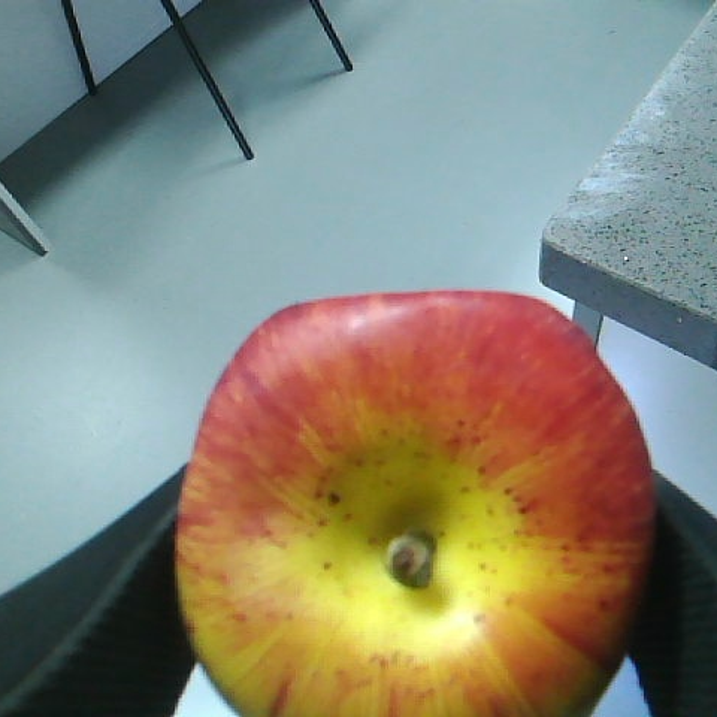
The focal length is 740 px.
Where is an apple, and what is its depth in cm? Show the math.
Location: (413, 495)
Edge pixels: (179, 504), (652, 504)
Size in the image = 652 - 179 = 473 px
Physical size: about 6.0 cm
Depth = focal length * physical size / size in the image = 740 * 6.0 / 473 = 9.4 cm
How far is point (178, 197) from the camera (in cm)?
160.3
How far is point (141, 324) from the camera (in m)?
1.44
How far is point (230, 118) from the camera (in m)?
1.59
